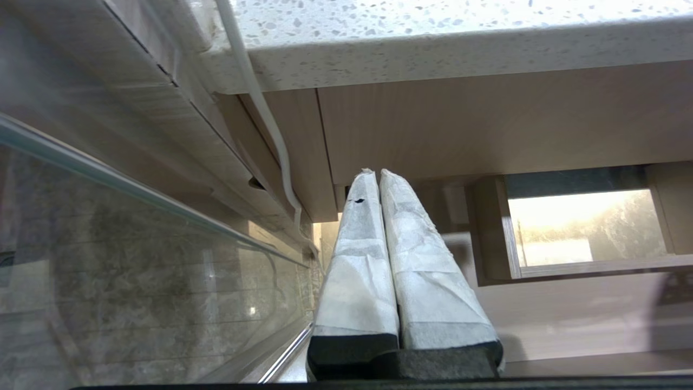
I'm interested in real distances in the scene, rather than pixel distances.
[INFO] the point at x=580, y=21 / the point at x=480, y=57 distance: 0.046 m
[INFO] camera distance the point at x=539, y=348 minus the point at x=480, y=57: 0.501 m
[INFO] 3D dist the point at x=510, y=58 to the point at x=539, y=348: 0.681 m
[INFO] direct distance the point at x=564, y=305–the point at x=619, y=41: 0.665 m
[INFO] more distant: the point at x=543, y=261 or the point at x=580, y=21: The point at x=543, y=261
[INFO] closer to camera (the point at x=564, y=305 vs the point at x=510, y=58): The point at x=510, y=58
